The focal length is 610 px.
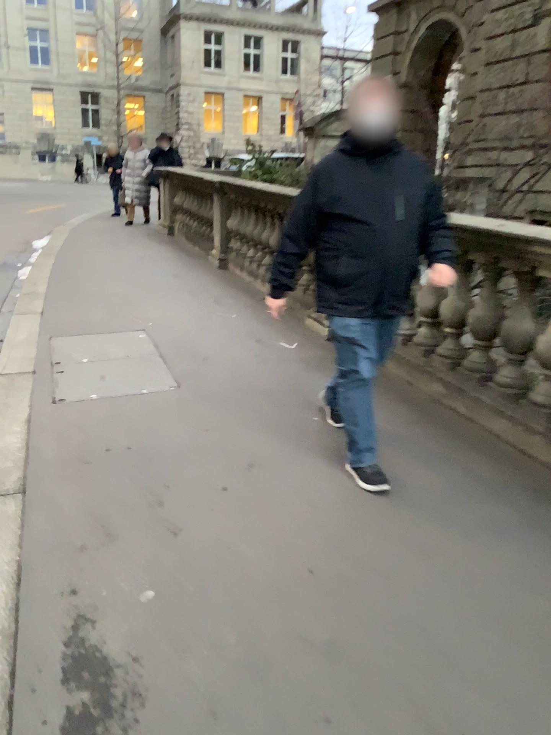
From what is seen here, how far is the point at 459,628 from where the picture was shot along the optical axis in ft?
6.15

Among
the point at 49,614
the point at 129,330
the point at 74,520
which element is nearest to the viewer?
the point at 49,614

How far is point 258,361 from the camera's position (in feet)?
13.7

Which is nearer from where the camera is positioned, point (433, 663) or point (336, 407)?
point (433, 663)

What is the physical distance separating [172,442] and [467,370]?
1.69 m

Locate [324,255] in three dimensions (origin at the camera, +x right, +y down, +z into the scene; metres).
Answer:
(0.22, -0.45, 2.65)

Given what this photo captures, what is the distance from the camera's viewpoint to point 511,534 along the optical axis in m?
2.34

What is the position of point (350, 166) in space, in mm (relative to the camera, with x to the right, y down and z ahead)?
(322, -821, 2582)

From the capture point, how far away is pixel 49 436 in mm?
3070

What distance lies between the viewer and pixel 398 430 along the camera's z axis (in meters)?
3.23

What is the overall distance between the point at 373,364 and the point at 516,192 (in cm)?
216

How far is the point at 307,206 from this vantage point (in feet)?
8.73

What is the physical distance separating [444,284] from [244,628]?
7.97ft

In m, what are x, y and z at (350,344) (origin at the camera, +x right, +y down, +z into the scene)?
(0.34, -0.07, 2.69)

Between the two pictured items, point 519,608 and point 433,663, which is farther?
point 519,608

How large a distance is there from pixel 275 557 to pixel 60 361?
2522 mm

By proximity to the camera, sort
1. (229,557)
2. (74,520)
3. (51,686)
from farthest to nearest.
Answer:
(74,520), (229,557), (51,686)

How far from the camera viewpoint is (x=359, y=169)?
258cm

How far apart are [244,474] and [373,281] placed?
1.03 m

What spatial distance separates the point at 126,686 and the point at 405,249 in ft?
6.32

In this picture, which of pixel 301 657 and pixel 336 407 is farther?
pixel 336 407

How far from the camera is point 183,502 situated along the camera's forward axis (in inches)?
98.7

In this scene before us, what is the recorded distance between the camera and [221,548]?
2.23 metres
